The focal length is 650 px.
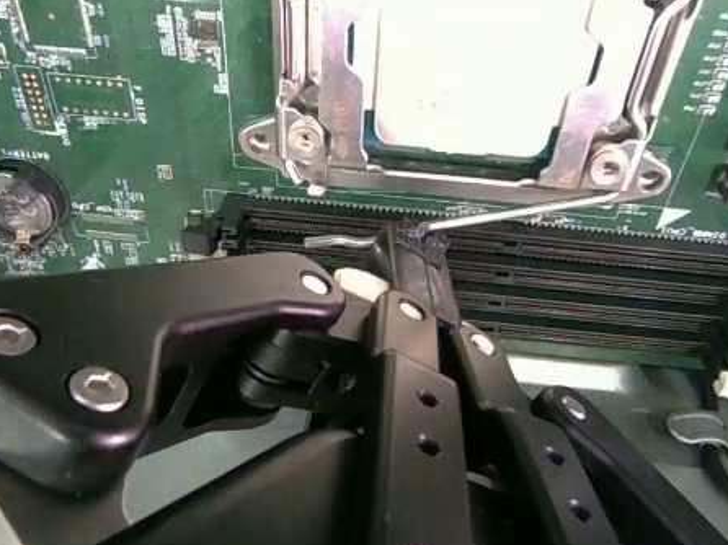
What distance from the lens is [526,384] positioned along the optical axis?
0.195 meters

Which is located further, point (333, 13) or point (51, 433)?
point (333, 13)

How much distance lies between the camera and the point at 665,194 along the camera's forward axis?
0.158 meters

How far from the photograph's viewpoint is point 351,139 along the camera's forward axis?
148mm

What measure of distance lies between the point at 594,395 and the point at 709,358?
0.108ft

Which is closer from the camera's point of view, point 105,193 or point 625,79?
point 625,79

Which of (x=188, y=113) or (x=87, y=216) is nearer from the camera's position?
(x=188, y=113)

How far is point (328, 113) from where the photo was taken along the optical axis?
0.145 meters

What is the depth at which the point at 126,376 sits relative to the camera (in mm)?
75

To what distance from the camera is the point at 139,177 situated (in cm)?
16.9

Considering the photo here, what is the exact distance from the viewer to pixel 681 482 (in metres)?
0.173

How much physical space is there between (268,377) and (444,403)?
0.032 metres

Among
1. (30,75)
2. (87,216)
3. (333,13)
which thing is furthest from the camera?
(87,216)

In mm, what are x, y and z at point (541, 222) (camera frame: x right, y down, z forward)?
(45, -13, 166)

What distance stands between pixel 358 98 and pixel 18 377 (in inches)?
3.76

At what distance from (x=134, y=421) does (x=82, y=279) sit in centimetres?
2.6

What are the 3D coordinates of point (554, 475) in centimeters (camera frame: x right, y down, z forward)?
(2.7, 2.8, 8.9)

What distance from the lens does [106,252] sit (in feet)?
0.611

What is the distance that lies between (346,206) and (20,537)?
0.118 m

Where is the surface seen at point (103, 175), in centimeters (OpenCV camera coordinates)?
(-6.8, -2.5, 17.0)

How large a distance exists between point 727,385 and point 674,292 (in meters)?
0.028

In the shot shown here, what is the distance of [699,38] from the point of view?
0.134 metres

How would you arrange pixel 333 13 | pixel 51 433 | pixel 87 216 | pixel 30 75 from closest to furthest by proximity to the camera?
pixel 51 433
pixel 333 13
pixel 30 75
pixel 87 216
